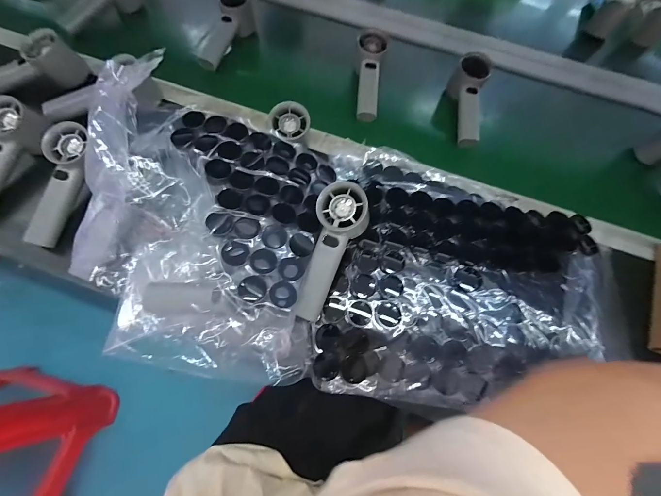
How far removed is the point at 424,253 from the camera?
0.36 m

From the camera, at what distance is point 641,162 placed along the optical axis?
475 millimetres

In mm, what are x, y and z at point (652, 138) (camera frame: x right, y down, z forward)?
(524, -178, 459)

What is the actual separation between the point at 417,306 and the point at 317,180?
0.21 metres

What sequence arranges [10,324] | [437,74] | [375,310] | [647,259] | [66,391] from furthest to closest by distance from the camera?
[10,324]
[66,391]
[437,74]
[647,259]
[375,310]

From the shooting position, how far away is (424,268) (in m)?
0.35

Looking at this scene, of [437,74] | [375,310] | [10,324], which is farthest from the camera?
[10,324]

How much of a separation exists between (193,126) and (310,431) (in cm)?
47.7

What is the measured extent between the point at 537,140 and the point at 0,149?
0.86m

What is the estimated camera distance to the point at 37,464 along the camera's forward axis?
948 mm

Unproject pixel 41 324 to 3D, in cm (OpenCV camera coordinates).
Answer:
(-110.8, 29.4, 107.9)

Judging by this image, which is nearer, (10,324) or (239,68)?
(239,68)

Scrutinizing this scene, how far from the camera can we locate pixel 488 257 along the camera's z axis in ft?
1.15

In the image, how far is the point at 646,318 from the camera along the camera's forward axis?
378 mm

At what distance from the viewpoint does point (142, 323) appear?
33.6 cm

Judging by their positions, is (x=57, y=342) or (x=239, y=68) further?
(x=57, y=342)

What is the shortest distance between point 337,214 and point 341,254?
0.05m

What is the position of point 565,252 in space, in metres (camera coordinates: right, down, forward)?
(0.307, 0.005, 0.368)

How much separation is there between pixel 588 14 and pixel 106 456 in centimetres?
176.4

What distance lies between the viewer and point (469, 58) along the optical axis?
0.47 m

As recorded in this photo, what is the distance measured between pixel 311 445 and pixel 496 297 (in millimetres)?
349

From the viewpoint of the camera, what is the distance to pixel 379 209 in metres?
0.38

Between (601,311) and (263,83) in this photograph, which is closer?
(601,311)
